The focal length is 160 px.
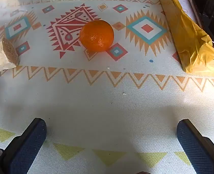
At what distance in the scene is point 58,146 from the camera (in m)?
0.111

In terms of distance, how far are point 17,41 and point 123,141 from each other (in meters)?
0.176

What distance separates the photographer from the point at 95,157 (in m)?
0.106

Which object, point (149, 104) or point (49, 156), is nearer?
point (49, 156)

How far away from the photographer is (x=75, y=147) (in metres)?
0.111

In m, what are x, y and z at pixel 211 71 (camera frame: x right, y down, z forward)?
(0.101, -0.013, 0.126)

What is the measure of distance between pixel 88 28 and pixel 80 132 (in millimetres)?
95

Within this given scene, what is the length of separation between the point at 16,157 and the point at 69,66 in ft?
0.337

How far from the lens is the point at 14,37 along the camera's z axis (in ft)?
0.597

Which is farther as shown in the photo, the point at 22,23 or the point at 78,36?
the point at 22,23

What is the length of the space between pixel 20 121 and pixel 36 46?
93 millimetres

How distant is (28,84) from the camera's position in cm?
14.1

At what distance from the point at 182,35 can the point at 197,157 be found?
11.5 cm

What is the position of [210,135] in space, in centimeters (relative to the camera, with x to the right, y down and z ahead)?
(8.8, 4.4, 10.8)

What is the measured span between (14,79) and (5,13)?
7.07 inches

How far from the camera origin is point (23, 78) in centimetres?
14.5

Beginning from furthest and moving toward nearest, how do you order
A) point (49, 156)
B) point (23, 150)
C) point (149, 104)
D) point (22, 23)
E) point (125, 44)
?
1. point (22, 23)
2. point (125, 44)
3. point (149, 104)
4. point (49, 156)
5. point (23, 150)

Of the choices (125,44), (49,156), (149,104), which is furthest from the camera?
(125,44)

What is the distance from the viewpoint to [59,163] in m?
0.104

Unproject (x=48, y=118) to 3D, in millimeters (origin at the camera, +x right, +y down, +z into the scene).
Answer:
(-49, 26, 123)

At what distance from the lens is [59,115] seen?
124mm

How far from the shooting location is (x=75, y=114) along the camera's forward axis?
0.408 feet

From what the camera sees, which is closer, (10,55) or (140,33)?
(10,55)
